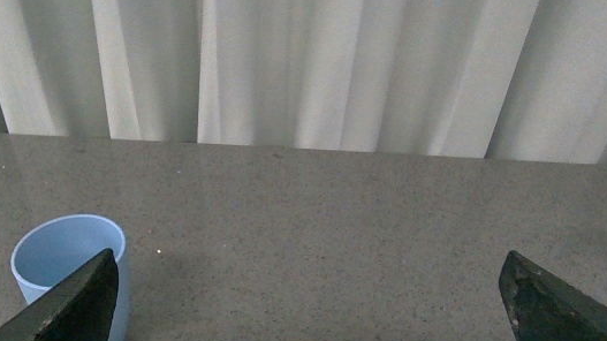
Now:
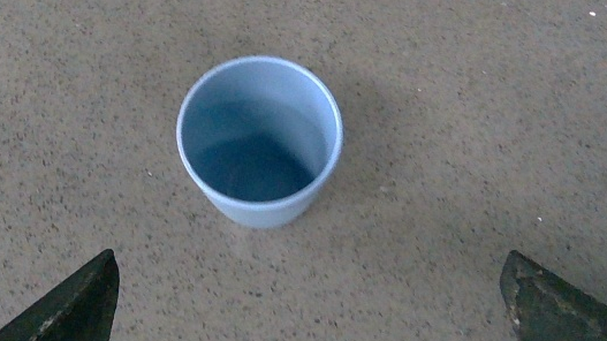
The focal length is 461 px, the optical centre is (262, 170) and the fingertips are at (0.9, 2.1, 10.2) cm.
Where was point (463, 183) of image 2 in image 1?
[247, 298]
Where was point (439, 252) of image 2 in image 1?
out of view
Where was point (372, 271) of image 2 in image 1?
out of view
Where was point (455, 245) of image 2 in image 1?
[250, 338]
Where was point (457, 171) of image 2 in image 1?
[241, 291]
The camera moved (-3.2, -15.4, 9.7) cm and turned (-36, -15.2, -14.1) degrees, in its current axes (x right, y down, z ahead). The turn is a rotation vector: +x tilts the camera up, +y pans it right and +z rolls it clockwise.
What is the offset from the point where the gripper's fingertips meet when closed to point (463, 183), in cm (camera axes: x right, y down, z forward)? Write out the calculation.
Match in image 1: (247, 298)
Lens distortion: small
Without the rotation = (247, 298) rotated by (36, 15.2, 14.1) degrees = (381, 7)
Disparity in y = 7 - 183 = -176 px
Pixels from centre = 7 - 170 = -163 px
Depth = (focal length * move down - pixels from centre * move ahead) / disparity = (461 * (-15.4) - (-163) * 9.7) / (-176) = (-7099.4 - (-1581.1)) / (-176) = -5518.3 / (-176) = 31.4 cm
Right of the camera = (x - centre x) * depth / focal length = (463 - 262) * 31.4 / 461 = 13.7 cm
Down from the camera = (y - centre y) * depth / focal length = (183 - 170) * 31.4 / 461 = 0.9 cm
Offset = (right, down, depth) - fingertips = (13.7, 0.9, 31.4) - (0.9, 2.1, 10.2) = (12.8, -1.2, 21.2) cm
Would closing now pinch that exact spot? no
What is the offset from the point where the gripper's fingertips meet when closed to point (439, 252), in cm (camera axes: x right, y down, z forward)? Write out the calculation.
Match in image 1: out of view, so can't triangulate
Depth by eye ≈ 29.8 cm
Right of the camera = (x - centre x) * depth / focal length = (439 - 262) * 29.8 / 461 = 11.4 cm
Down from the camera = (y - centre y) * depth / focal length = (252 - 170) * 29.8 / 461 = 5.3 cm
Offset = (right, down, depth) - fingertips = (11.4, 5.3, 29.8) - (0.9, 2.1, 10.2) = (10.5, 3.2, 19.6) cm
Would closing now pinch that exact spot? no
